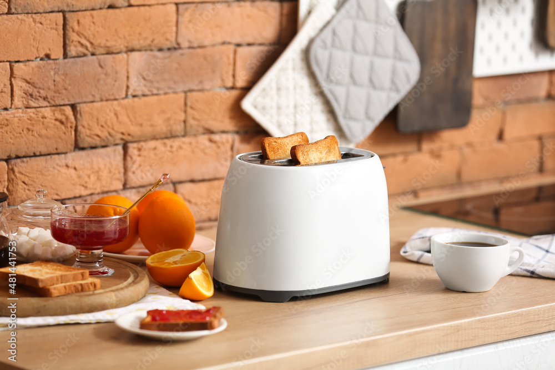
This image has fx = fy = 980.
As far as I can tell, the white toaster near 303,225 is 1.38 metres from the camera.
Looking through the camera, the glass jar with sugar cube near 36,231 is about 1.46 metres away.
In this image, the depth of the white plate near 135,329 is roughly 1.26 metres.
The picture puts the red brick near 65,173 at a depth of 1.68 metres.
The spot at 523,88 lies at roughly 2.24 metres from the camera.
